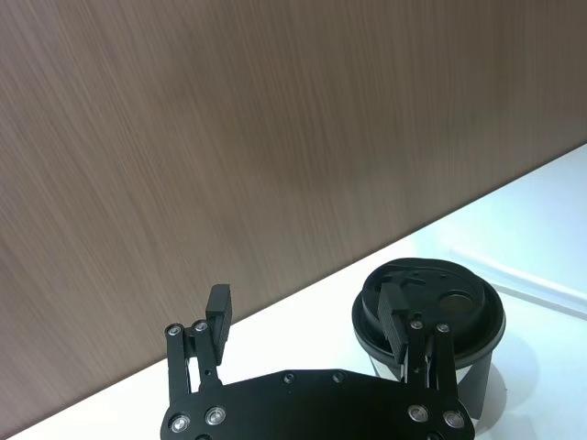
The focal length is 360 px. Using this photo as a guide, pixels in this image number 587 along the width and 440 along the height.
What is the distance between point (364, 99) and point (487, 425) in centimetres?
32.6

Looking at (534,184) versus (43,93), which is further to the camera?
(534,184)

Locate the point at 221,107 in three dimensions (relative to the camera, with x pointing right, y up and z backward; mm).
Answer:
(-68, 109, -345)

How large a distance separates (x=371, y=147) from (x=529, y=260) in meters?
0.211

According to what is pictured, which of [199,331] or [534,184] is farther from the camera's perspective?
[534,184]

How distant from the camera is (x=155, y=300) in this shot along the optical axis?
1.226 ft

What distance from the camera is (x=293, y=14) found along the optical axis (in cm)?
34.7

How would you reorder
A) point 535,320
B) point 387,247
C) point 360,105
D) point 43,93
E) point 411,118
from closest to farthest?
point 43,93
point 535,320
point 360,105
point 411,118
point 387,247

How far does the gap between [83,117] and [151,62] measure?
7.4 cm

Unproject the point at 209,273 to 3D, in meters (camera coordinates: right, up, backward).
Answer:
(-0.090, -0.056, -0.390)

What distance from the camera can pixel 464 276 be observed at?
0.729ft

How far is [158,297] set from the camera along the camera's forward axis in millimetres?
374

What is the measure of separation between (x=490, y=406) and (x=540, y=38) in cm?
49.2

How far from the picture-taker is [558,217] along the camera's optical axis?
0.437 meters

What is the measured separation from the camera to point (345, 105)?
39.9cm

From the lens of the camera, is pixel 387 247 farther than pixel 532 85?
No

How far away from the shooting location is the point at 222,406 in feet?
0.381

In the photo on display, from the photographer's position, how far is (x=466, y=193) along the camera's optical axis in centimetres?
52.1

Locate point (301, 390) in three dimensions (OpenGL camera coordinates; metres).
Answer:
(0.003, -0.056, -0.119)

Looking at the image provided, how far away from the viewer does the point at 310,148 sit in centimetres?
39.7

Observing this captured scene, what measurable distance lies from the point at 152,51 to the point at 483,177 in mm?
464

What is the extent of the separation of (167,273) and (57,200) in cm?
12.0

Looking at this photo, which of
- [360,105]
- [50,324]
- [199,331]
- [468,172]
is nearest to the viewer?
[199,331]
